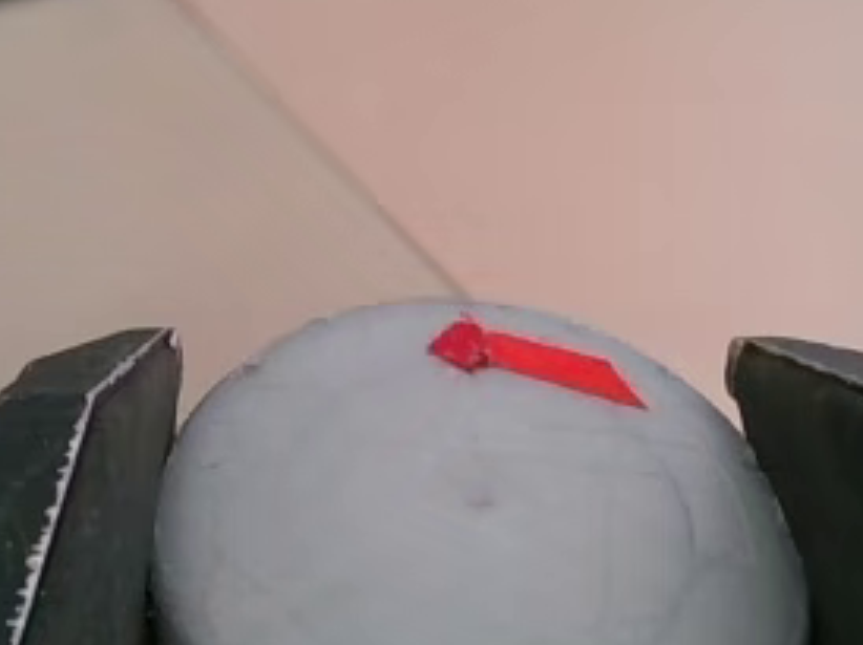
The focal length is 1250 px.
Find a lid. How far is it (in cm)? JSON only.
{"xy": [474, 586], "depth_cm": 8.2}
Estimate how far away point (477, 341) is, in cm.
10.1
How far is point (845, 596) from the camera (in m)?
0.079
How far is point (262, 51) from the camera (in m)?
0.644
